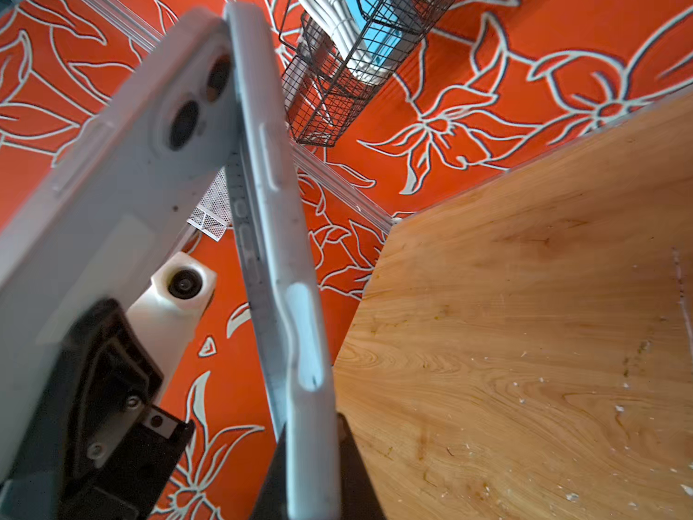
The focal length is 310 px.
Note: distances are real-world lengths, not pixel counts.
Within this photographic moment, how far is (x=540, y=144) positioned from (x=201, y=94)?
0.57 m

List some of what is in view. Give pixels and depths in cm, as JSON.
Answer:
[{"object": "phone case", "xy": [281, 271], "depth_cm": 6.7}]

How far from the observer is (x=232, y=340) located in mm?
674

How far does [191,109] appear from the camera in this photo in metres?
0.09

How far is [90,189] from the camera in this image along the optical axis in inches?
2.73

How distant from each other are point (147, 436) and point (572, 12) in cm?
55.1

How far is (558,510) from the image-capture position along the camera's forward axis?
0.889ft

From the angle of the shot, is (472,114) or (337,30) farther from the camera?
(472,114)

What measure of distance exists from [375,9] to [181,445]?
342mm

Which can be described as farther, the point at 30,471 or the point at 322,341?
the point at 30,471

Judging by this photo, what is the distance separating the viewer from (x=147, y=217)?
3.80 inches

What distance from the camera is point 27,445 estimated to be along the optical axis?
8.9cm

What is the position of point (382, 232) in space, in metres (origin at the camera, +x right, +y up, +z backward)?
(0.094, 0.073, -0.890)

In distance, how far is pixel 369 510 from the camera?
6.2 centimetres

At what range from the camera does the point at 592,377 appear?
0.30 m

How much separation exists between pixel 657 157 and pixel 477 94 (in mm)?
234

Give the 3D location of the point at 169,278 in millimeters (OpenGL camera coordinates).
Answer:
(-114, -11, -191)

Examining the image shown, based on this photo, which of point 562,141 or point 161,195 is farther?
point 562,141
